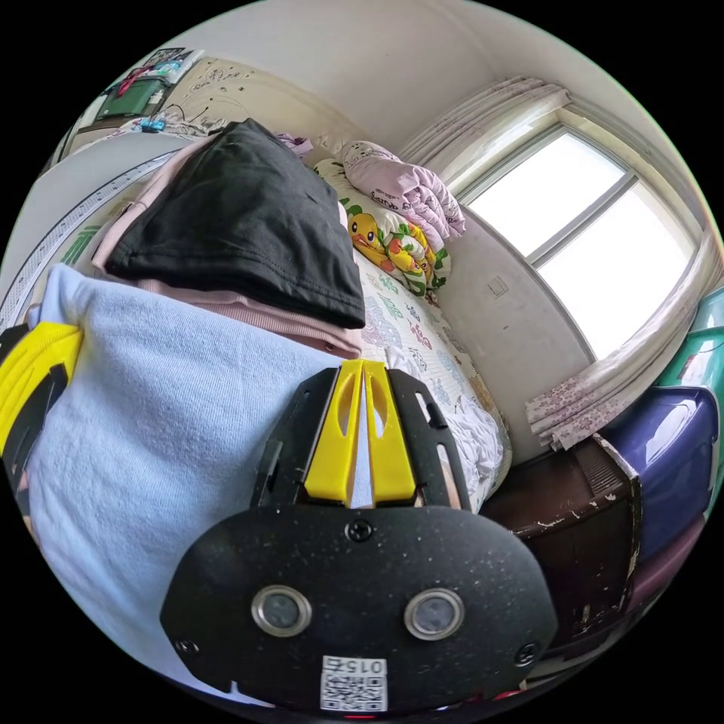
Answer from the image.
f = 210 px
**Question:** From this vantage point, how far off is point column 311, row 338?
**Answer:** 23.1cm.

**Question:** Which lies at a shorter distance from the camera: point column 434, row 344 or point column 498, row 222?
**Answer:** Point column 434, row 344.

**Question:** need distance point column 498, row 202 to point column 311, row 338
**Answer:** 209.8cm.

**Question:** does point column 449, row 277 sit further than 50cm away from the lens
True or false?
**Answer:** True.

